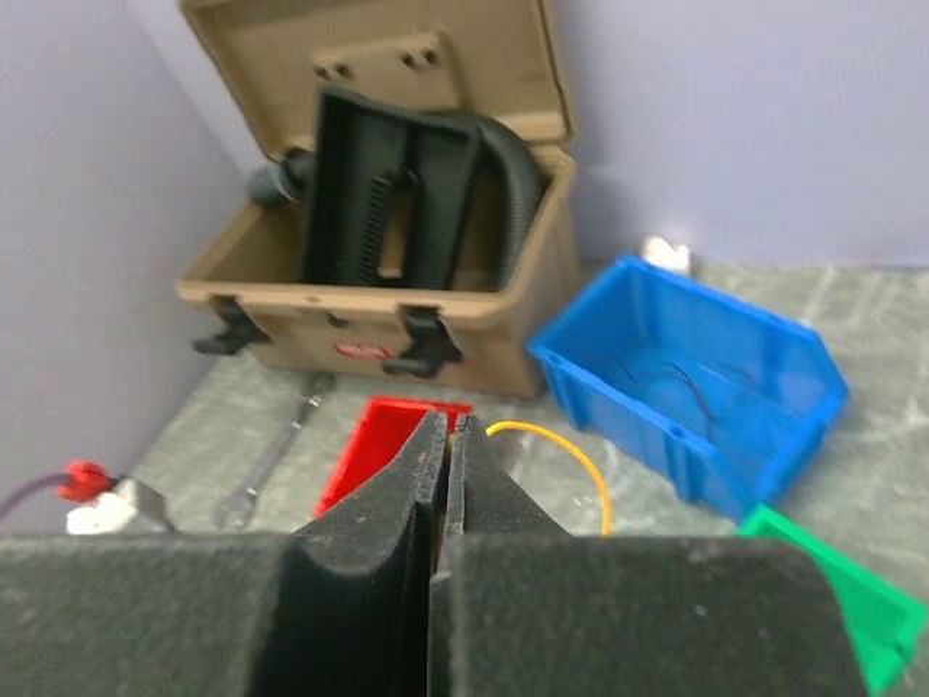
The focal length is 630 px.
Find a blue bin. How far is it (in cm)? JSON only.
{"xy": [688, 373], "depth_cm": 66.0}
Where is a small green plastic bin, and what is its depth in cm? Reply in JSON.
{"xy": [886, 613], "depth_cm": 42.0}
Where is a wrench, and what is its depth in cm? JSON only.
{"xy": [235, 507], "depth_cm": 72.3}
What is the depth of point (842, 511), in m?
0.528
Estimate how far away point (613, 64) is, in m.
0.639
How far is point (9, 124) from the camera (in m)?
0.692
